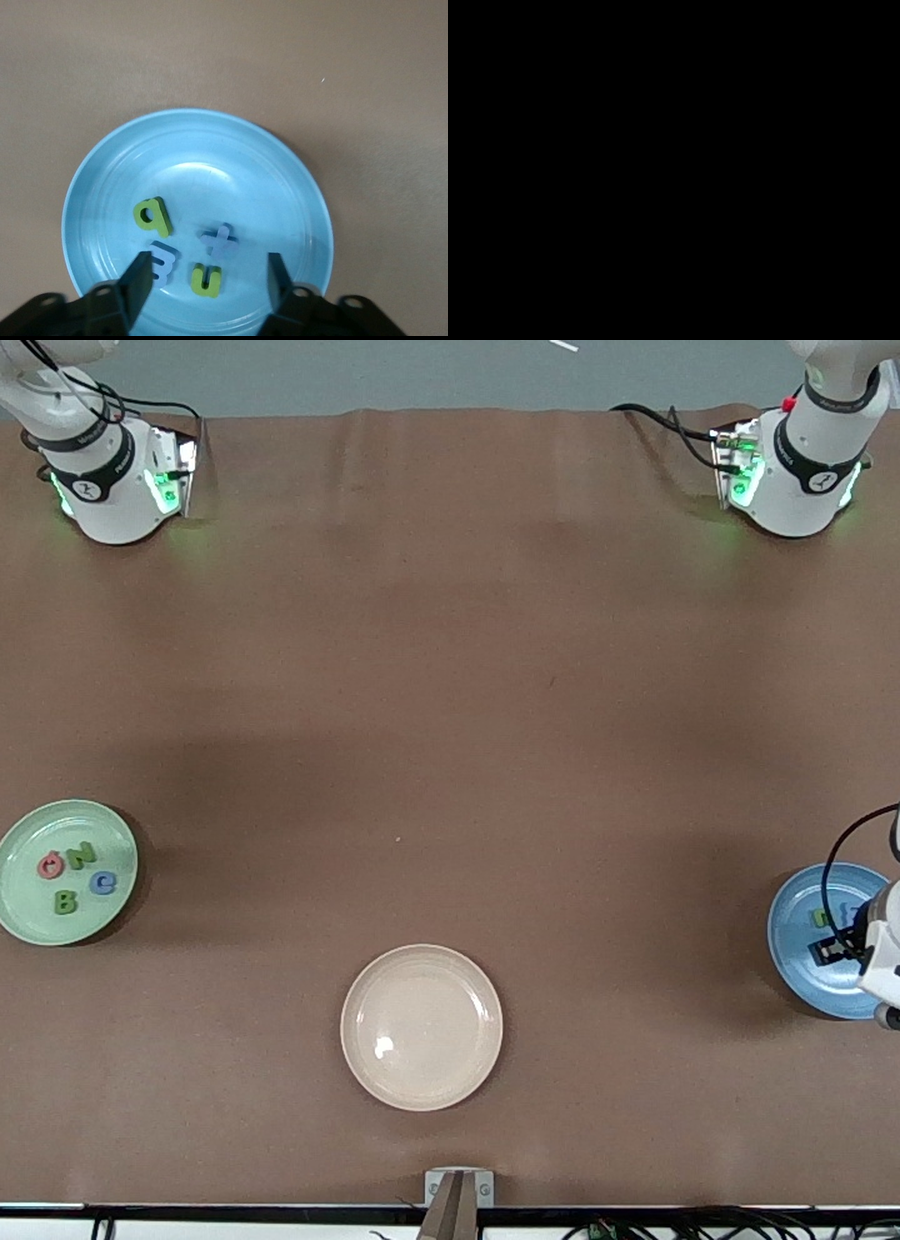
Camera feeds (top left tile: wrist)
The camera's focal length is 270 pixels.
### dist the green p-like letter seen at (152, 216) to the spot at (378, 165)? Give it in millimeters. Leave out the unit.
174

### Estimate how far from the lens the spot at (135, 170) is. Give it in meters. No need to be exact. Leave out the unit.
0.21

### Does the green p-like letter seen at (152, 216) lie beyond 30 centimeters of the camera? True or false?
false

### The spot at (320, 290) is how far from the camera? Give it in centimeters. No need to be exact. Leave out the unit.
19

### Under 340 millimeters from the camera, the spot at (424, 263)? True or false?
true

